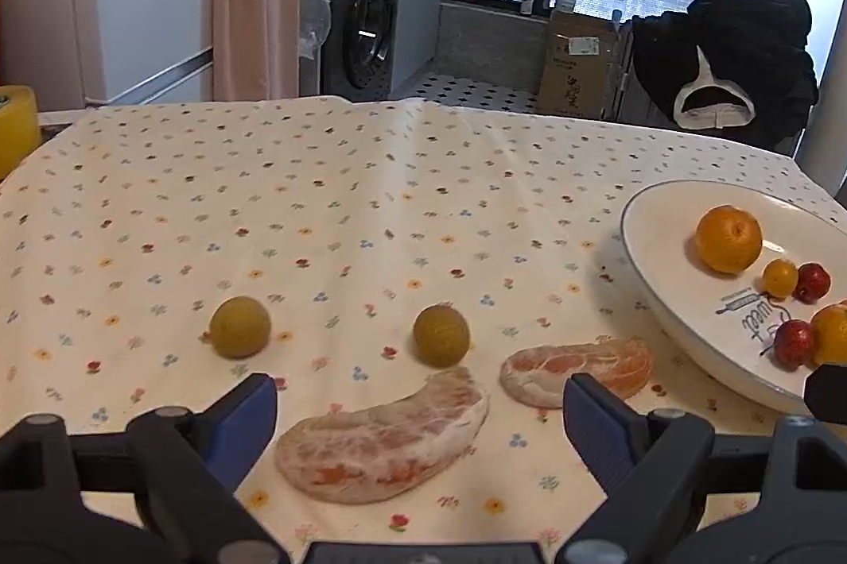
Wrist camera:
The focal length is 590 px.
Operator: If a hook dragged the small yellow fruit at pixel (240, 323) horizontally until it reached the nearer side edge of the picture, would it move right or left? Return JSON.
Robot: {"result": "left"}
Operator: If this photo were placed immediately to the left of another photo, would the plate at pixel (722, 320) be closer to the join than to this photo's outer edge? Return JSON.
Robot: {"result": "yes"}
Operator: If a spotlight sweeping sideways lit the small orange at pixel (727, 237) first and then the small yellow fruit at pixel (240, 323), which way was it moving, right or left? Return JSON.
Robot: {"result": "left"}
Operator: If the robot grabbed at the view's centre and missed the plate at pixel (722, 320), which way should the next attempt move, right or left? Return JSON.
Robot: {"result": "right"}
